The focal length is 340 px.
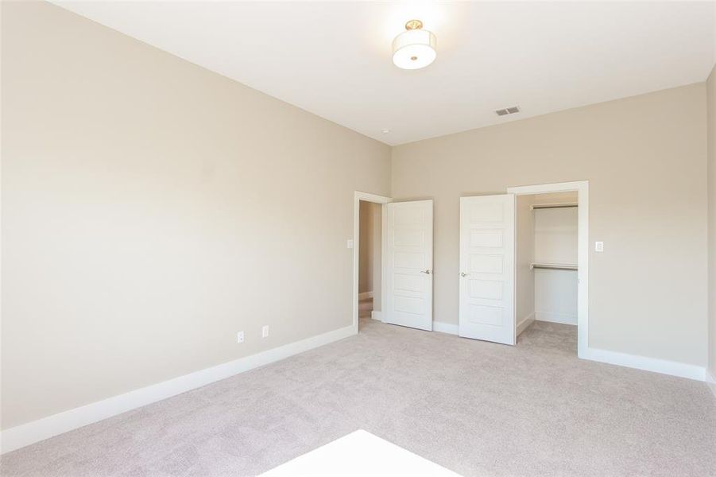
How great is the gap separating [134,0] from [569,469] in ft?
14.0

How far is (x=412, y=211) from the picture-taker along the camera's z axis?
18.1 ft

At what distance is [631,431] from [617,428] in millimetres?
88

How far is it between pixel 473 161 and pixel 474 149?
0.19 m

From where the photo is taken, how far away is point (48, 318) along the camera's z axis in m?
2.39

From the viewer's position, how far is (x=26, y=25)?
7.52ft

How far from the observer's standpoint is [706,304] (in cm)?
346

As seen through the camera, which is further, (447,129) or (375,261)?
(375,261)

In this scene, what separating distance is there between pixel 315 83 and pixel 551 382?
393 cm

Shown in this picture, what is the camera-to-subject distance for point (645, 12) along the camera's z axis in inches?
96.1

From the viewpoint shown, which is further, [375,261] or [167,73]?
[375,261]

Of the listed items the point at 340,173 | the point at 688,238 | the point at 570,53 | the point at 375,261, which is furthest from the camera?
the point at 375,261

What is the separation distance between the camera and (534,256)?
19.9ft

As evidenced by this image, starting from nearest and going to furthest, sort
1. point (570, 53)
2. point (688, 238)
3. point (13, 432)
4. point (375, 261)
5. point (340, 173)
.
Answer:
point (13, 432) < point (570, 53) < point (688, 238) < point (340, 173) < point (375, 261)

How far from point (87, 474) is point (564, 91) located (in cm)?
525

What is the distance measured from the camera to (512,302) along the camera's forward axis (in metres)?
4.60

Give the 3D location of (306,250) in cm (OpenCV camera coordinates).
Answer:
(-67, 15, 436)

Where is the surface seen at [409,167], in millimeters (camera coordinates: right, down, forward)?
(879, -1210, 5715)

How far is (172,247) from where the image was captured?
304cm

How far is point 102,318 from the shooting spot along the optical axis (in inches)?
104

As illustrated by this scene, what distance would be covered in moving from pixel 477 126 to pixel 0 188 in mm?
5061

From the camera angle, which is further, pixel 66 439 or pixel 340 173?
pixel 340 173

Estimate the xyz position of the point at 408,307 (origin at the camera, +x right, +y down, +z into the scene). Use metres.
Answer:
(0.84, 1.14, 5.55)
